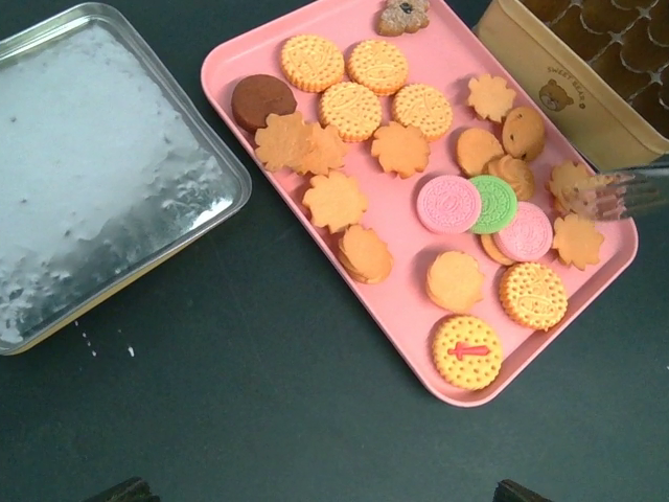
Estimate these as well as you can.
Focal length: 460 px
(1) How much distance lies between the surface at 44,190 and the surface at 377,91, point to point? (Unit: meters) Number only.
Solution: 0.238
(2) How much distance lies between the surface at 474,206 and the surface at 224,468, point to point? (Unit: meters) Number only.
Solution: 0.232
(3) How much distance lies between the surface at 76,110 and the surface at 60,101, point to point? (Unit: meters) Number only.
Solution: 0.012
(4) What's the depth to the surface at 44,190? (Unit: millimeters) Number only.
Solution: 276
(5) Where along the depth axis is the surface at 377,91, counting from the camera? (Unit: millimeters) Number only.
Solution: 345
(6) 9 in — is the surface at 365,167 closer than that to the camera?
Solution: No.
